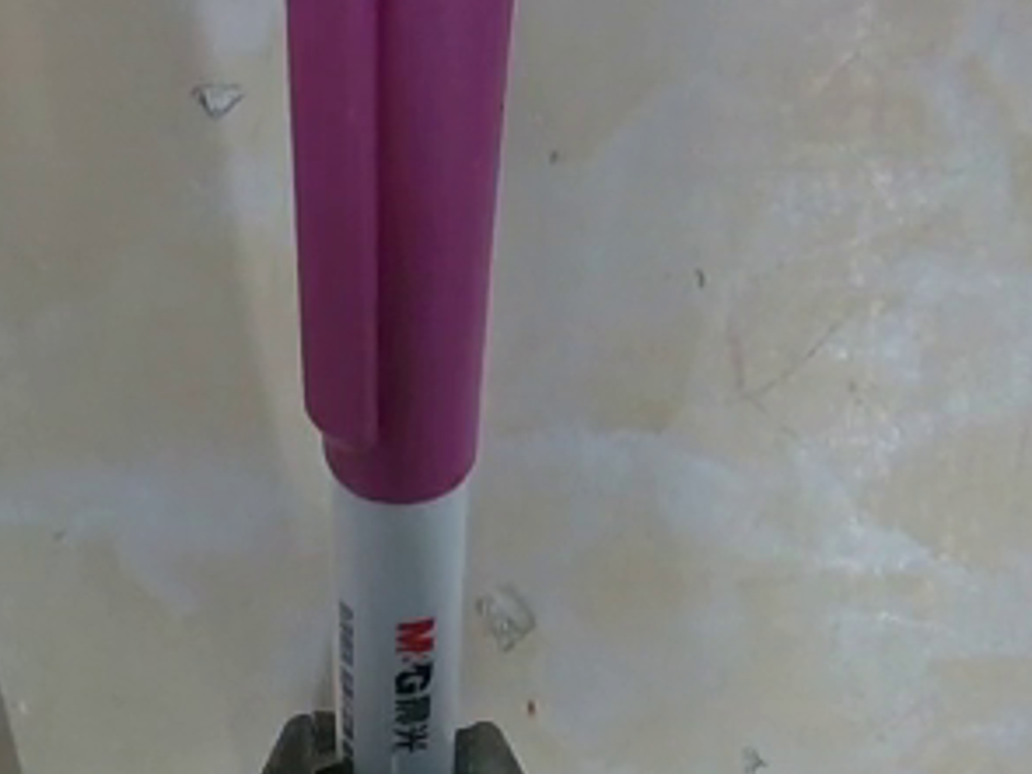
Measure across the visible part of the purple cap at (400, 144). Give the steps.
Real size ≈ 1.2 cm
Edge pixels: (290, 135), (499, 153)
Apparent size = √((499 - 290)² + (153 - 135)²) = 210 px
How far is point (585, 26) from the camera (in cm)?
12.8
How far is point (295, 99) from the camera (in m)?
0.075
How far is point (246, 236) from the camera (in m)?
0.134
